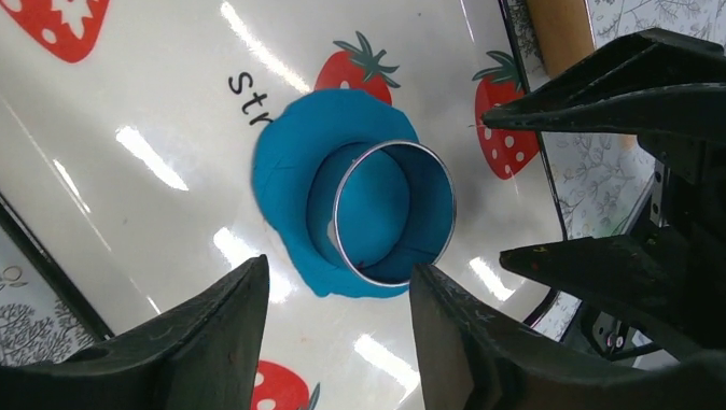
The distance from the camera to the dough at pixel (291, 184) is 21.9 centimeters.
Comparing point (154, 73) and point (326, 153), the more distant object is point (326, 153).
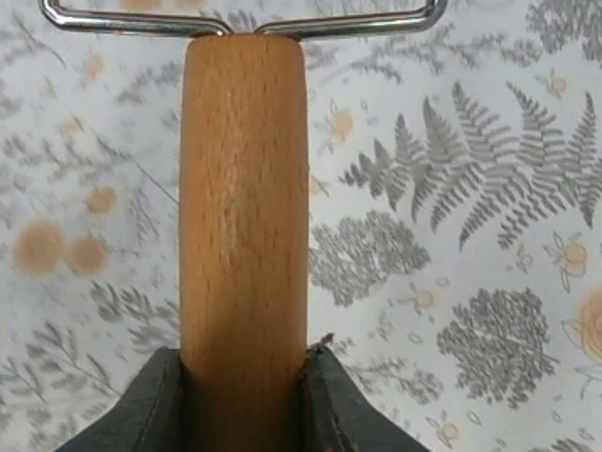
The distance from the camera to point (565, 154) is 41.4 centimeters.
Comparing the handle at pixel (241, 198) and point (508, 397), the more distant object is point (508, 397).
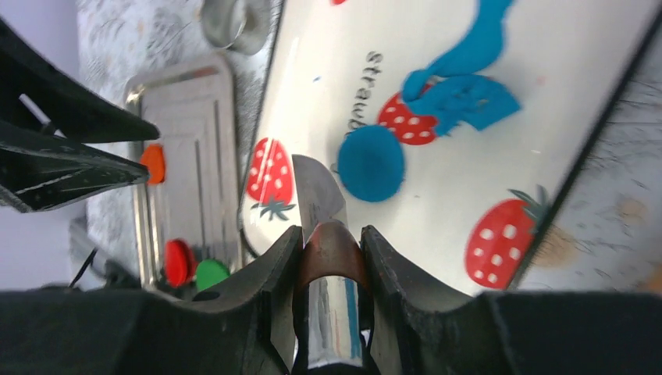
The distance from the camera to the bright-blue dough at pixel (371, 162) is 28.2 centimeters.
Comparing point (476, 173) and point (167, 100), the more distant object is point (167, 100).
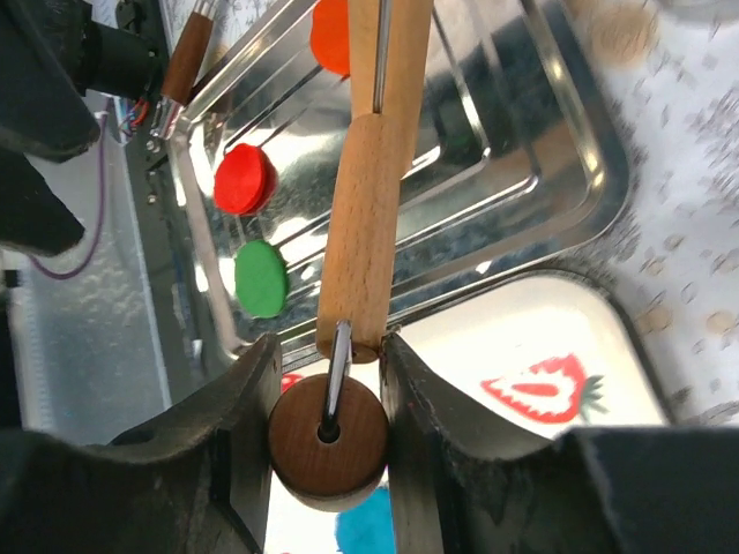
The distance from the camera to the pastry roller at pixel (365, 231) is 15.7 centimeters.
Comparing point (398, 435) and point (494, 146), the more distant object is point (494, 146).
